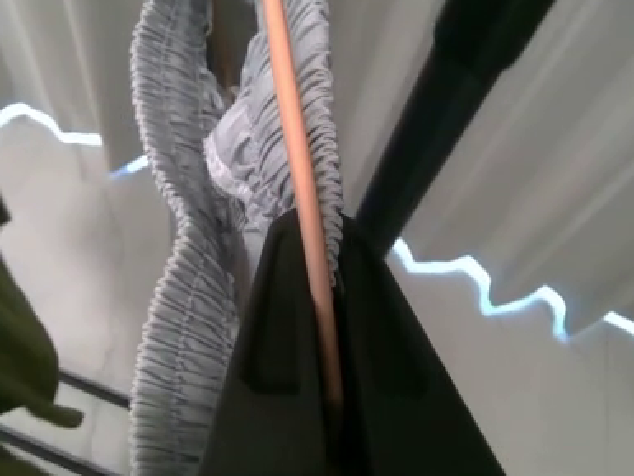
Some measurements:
Let me know the depth of the surface at x=503, y=231. I need it in meters. No need to be exact. Just the number.
1.2
What distance is the surface at x=514, y=333 from the camera at, in meters? No need to be exact. Just the number.
1.3
Say whether the surface at x=498, y=155 is located less than 2.2 m from the camera that shot this.
Yes.
How far away from the viewer does the surface at x=481, y=369 sit, in meters? No need to be exact. Just the number.
1.3
Give me the depth of the surface at x=611, y=116. I need it in meters. No need to be exact. Just the number.
0.9
